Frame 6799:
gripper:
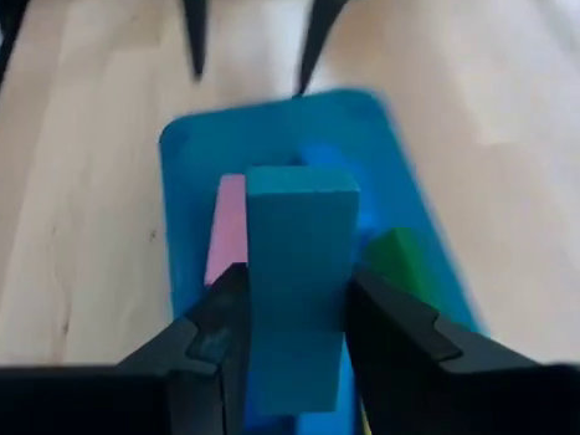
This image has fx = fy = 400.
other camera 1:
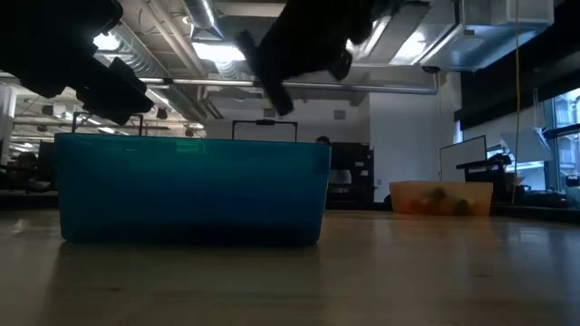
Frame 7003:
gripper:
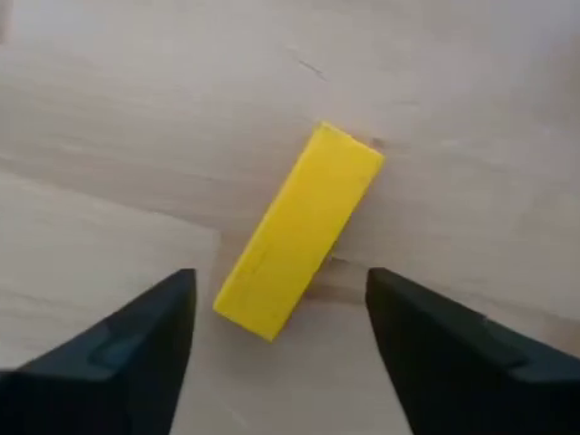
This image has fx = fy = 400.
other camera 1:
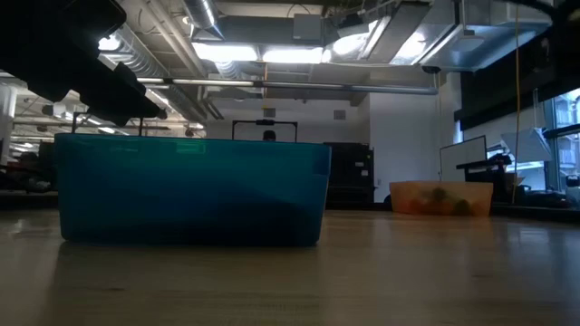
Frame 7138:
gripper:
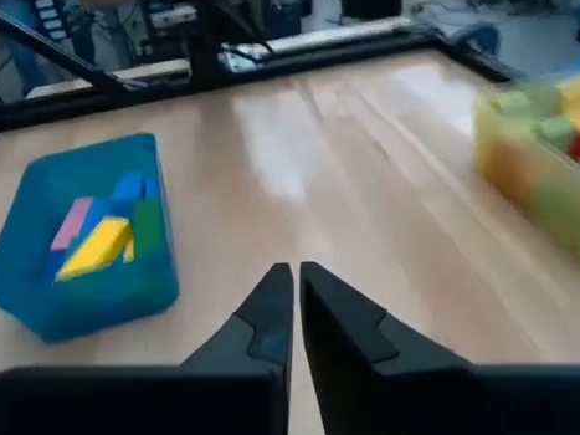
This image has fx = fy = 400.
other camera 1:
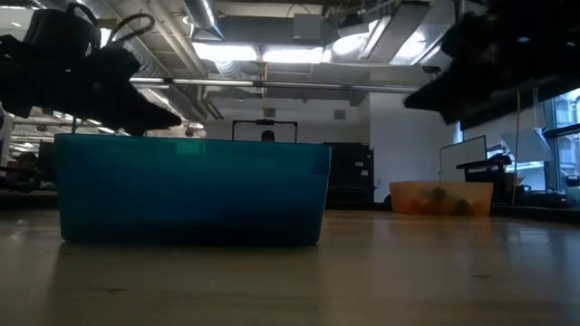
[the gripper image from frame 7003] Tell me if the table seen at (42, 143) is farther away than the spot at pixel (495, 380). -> yes
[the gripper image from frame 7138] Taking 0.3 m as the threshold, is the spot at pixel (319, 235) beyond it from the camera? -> yes
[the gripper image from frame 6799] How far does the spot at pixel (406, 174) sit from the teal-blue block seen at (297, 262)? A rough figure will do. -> Roughly 0.13 m in a straight line.
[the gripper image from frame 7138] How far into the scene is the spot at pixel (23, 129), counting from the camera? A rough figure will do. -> 0.60 m, roughly.
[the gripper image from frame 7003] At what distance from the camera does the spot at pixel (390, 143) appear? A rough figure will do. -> It's roughly 0.15 m from the lens.
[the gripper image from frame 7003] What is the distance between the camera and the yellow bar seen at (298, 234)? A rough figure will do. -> I'd estimate 0.13 m.
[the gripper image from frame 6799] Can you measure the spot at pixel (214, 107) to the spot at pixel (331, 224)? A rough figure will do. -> 0.24 m or so.
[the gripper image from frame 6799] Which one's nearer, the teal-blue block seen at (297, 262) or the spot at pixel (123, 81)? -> The teal-blue block seen at (297, 262) is closer to the camera.
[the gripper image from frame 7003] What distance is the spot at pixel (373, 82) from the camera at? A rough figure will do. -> I'd estimate 0.14 m.
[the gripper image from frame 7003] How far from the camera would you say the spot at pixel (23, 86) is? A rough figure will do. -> Approximately 0.14 m.
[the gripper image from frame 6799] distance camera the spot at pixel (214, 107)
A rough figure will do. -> Its depth is about 0.30 m.
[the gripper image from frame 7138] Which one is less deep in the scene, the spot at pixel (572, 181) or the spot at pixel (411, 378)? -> That would be the spot at pixel (411, 378).
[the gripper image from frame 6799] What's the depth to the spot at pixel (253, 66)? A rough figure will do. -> Roughly 0.33 m.
